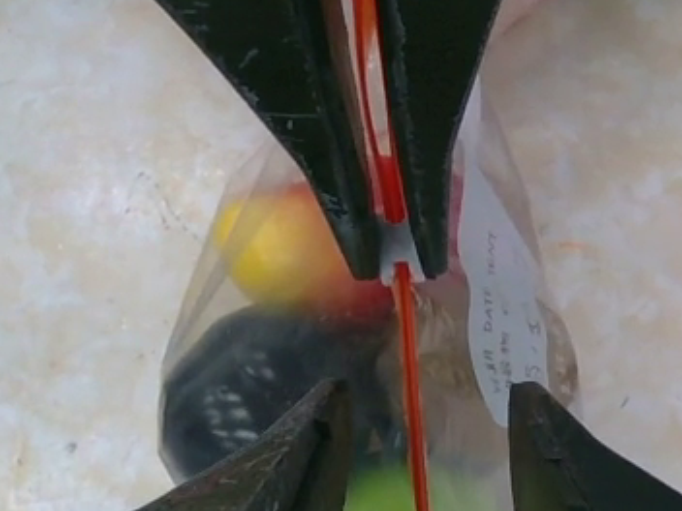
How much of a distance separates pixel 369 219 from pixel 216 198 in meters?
0.275

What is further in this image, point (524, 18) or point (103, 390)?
point (524, 18)

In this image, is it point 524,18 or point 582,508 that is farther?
point 524,18

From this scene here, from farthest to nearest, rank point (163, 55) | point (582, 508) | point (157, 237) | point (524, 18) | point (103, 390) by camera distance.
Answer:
point (524, 18) > point (163, 55) > point (157, 237) > point (103, 390) > point (582, 508)

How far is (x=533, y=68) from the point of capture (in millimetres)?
456

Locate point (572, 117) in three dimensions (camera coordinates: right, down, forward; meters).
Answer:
(0.139, -0.084, 0.446)

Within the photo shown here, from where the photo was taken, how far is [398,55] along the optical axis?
0.101 meters

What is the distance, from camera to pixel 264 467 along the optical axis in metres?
0.099

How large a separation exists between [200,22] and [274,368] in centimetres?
13.9

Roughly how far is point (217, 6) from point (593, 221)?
366 mm

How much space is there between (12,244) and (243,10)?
0.330 m

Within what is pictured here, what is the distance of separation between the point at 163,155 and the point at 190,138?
0.017m

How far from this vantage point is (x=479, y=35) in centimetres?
9.8

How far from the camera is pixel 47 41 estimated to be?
431 mm

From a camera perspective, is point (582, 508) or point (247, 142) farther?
point (247, 142)

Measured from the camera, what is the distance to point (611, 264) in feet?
1.359

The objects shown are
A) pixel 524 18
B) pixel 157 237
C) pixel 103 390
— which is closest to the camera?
pixel 103 390

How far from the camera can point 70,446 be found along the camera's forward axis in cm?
35.8

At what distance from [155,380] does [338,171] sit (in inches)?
10.73

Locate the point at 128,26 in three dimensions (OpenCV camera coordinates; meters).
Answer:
(-0.114, -0.125, 0.439)

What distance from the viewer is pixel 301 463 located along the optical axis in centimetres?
10.4

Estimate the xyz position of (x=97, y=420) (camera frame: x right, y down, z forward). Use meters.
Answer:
(-0.110, 0.076, 0.363)

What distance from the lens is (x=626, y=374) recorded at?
1.286 feet
